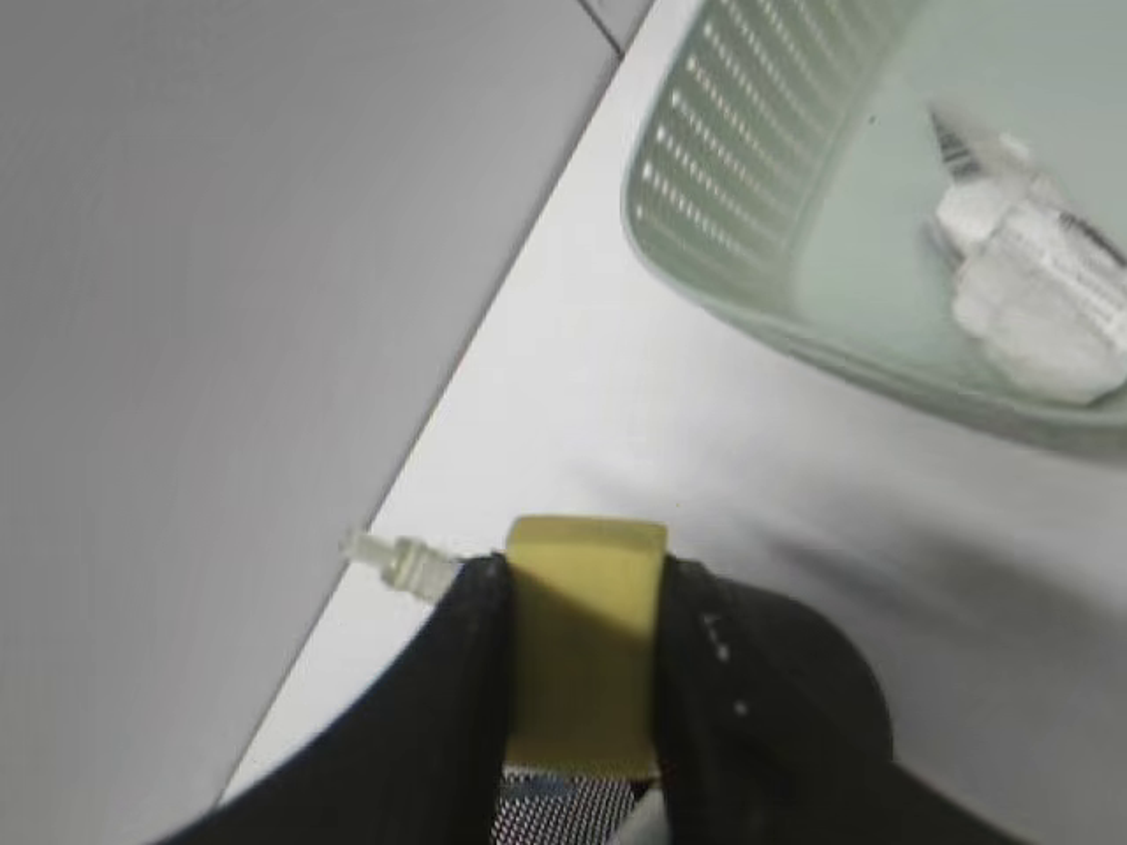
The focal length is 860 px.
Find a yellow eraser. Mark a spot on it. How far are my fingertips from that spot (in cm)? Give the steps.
Where the fingertips would meet: at (584, 644), depth ≈ 12.0 cm
Yellow eraser: at (581, 676), depth ≈ 10.6 cm
Ahead = object depth − fingertip depth = 10.6 − 12.0 = -1.4 cm
Right of the fingertips ≈ -0.1 cm
Down from the fingertips ≈ 0.0 cm
Straight-line distance = √(ahead² + right² + down²) = √((-1.4)² + (-0.1)² + 0.0²) = 1.4 cm
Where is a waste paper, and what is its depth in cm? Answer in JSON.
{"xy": [1039, 284], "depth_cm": 24.3}
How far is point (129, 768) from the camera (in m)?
0.293
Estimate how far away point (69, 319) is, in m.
0.228
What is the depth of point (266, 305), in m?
0.272
